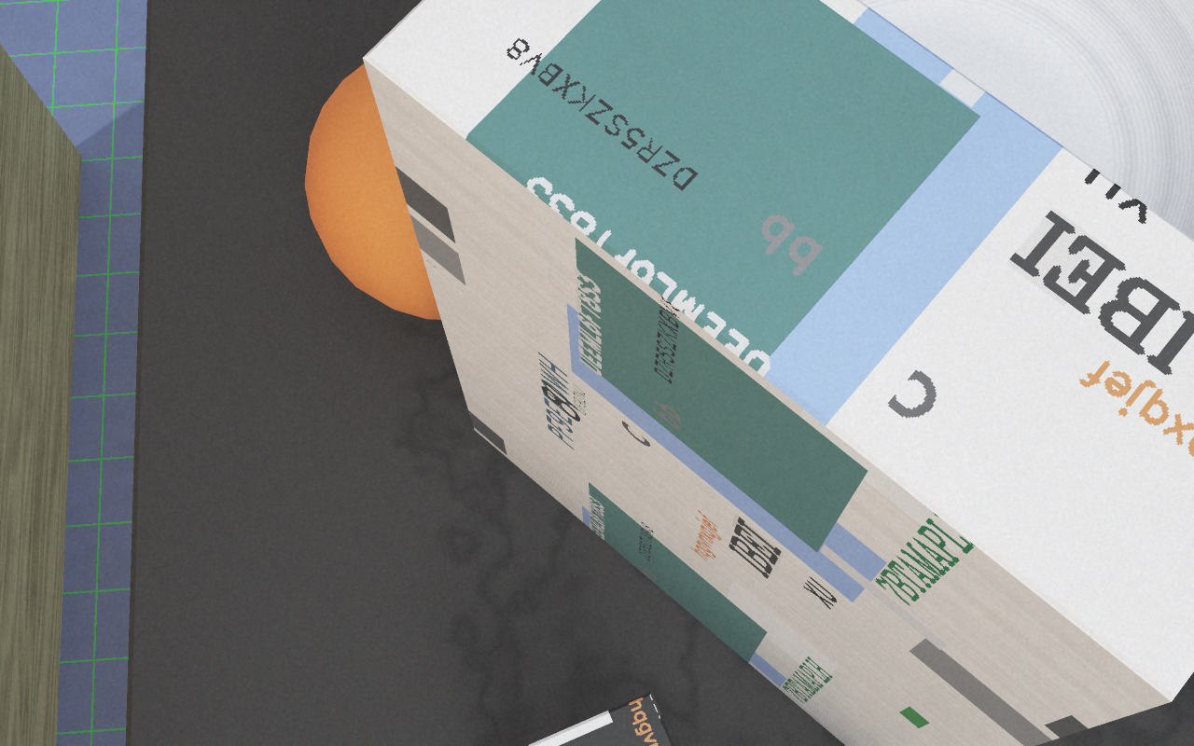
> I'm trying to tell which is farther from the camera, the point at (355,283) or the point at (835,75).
point at (355,283)
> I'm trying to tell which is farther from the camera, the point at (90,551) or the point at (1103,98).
point at (90,551)
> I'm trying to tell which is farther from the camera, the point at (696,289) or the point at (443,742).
point at (443,742)
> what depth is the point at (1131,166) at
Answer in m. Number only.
0.445
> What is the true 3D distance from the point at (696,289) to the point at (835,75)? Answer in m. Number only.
0.041
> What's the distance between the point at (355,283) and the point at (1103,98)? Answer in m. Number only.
0.228
